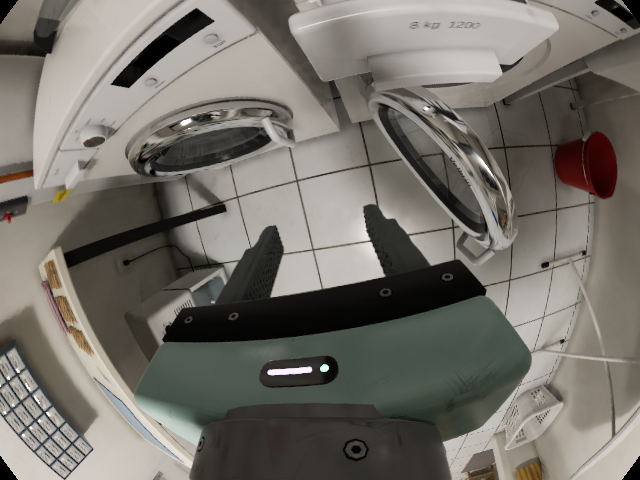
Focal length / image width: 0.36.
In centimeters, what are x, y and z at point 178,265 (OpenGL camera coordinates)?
(-88.3, -15.9, -126.1)

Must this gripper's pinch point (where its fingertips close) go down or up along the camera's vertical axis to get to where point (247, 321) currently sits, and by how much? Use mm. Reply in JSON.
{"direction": "down", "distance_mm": 35}

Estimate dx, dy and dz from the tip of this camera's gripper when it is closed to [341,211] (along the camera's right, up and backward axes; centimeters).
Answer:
(8.8, 10.9, -77.2)

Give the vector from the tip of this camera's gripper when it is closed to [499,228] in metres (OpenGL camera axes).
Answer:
(0.270, 0.008, -0.093)

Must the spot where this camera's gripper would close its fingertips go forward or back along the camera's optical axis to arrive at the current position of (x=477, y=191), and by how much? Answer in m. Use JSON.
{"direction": "forward", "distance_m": 0.075}

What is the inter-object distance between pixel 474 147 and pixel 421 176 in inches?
15.50

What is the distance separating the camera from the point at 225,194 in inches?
41.56

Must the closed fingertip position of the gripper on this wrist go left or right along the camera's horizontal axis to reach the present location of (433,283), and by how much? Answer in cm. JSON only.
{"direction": "right", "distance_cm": 3.3}

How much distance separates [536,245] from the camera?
777 mm

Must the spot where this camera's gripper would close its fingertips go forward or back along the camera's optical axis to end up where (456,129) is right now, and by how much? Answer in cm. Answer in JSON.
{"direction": "forward", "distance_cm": 4.5}

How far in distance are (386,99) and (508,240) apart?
305 millimetres

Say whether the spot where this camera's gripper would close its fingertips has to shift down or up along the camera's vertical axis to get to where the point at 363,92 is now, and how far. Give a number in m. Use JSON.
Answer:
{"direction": "up", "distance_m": 0.320}

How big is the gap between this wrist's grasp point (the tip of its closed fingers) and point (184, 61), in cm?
26.8

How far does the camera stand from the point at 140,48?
0.424ft

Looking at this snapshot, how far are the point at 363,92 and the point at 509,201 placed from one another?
37.8 cm

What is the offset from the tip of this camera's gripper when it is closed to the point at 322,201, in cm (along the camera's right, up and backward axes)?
(0.9, 15.2, -77.8)

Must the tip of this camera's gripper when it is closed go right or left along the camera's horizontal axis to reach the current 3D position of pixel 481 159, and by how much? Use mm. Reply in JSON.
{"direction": "right", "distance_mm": 198}

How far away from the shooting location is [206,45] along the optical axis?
17.8 cm

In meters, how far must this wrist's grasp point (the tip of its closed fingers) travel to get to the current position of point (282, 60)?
0.276

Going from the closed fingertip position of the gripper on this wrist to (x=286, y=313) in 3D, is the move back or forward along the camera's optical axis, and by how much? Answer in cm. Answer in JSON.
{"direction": "back", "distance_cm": 11.6}
